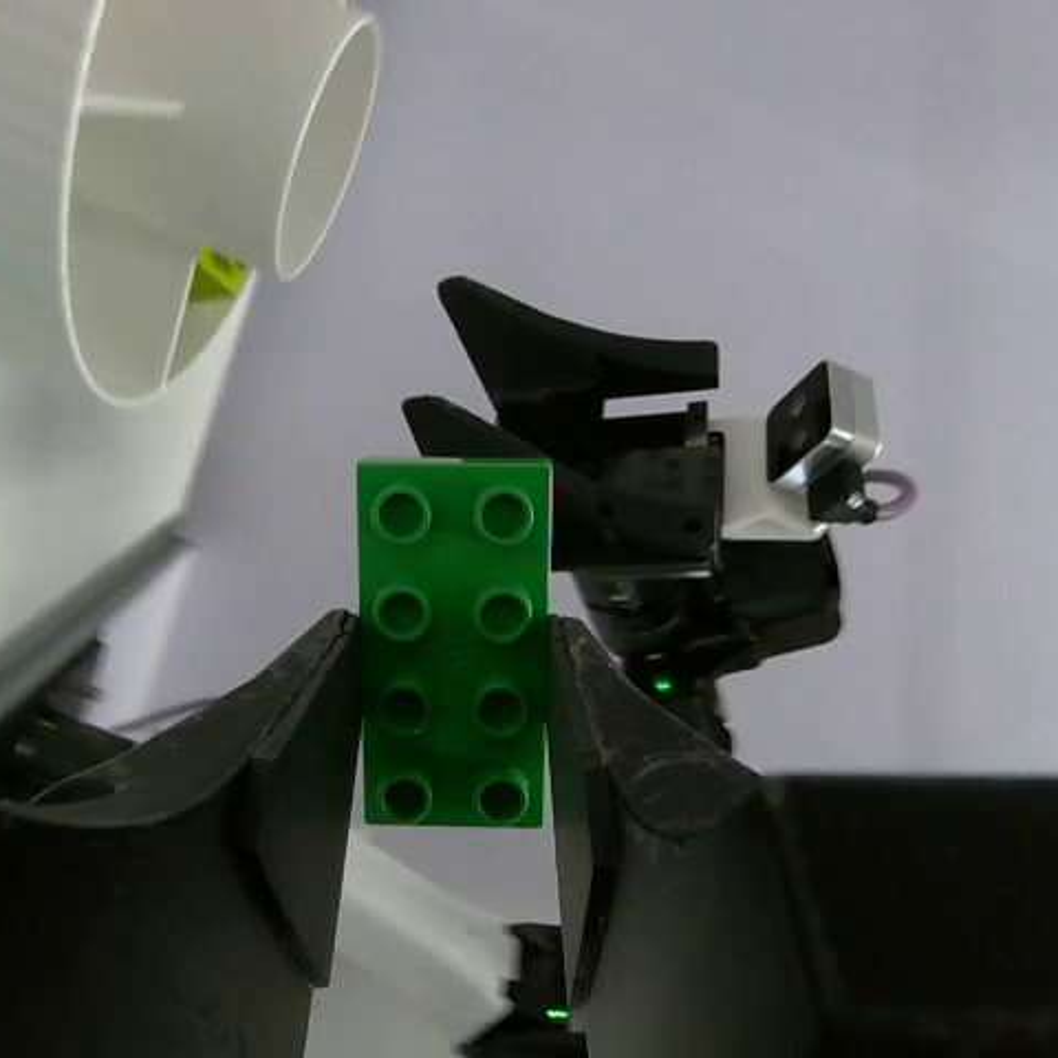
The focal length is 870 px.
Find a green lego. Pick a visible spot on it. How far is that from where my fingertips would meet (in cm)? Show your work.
Where the fingertips would meet: pixel (454, 635), depth ≈ 14.9 cm
Green lego: pixel (450, 530), depth ≈ 14.0 cm
Ahead = object depth - fingertip depth = 14.0 - 14.9 = -0.9 cm
Right of the fingertips ≈ 0.0 cm
Down from the fingertips ≈ -1.8 cm
Distance = √(ahead² + right² + down²) = √((-0.9)² + 0.0² + (-1.8)²) = 2.0 cm
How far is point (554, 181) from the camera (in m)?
0.676
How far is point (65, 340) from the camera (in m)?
0.167
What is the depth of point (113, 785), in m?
0.075
